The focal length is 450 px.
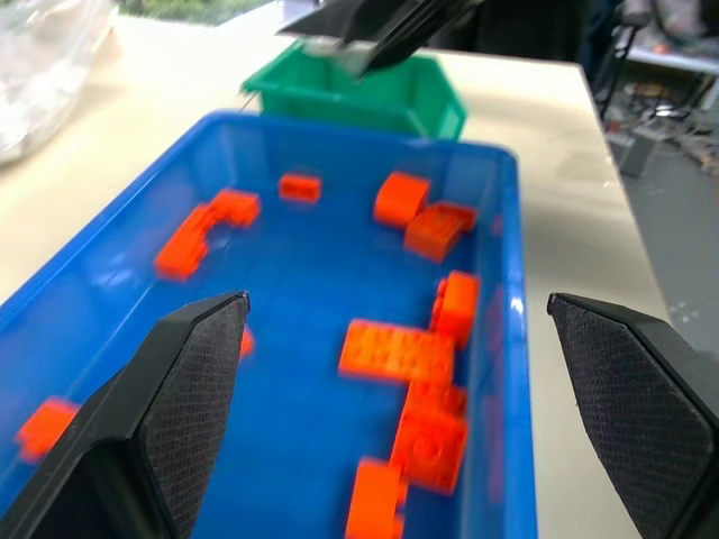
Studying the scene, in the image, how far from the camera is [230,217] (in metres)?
0.330

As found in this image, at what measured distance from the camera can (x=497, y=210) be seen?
0.276m

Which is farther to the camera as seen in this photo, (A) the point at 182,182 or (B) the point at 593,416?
(A) the point at 182,182

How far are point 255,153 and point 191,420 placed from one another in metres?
0.310

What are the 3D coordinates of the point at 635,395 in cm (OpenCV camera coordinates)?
(4.5, 2.0, 7.1)

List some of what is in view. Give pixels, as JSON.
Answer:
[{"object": "green bin", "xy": [371, 96]}]

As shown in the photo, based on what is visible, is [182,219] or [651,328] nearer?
[651,328]

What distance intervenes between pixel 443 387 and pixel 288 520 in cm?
9.4

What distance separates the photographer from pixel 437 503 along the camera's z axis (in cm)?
19.0

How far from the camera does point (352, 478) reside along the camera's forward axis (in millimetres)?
202

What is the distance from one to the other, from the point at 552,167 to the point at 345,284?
0.262 m

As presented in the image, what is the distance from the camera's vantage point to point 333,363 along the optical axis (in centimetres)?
24.6

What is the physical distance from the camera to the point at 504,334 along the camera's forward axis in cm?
19.0

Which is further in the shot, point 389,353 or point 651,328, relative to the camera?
point 389,353

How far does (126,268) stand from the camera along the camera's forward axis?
263 mm

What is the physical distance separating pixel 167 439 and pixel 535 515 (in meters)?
0.125

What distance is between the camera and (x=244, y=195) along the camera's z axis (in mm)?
333

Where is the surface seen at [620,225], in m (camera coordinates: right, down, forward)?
(0.217, -0.039, 0.360)
